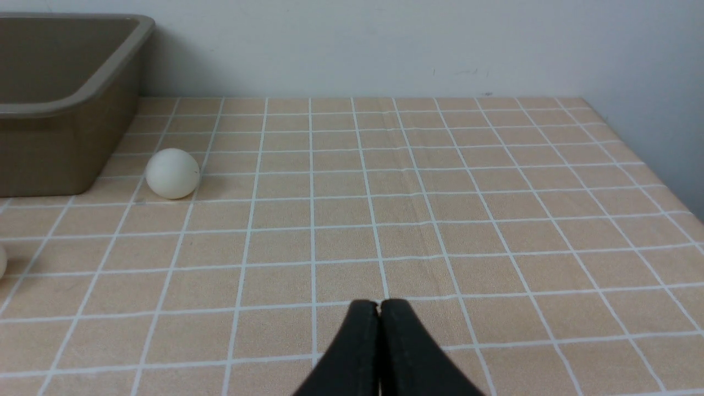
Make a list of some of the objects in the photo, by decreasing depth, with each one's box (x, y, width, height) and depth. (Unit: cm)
brown bin: [0, 13, 155, 184], 53.0 cm
white ball: [146, 148, 54, 51], 39.1 cm

